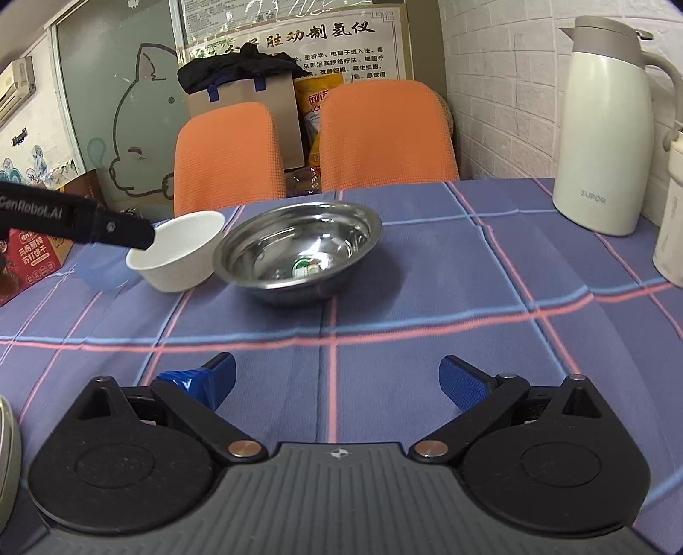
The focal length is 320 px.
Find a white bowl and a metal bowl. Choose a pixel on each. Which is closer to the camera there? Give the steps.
White bowl: pixel (179, 261), depth ≈ 26.0 cm
Metal bowl: pixel (293, 255), depth ≈ 29.9 cm
Comparison: 26.0 < 29.9
Closer: white bowl
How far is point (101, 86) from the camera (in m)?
1.049
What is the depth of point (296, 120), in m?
1.027
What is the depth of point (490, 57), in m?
0.648
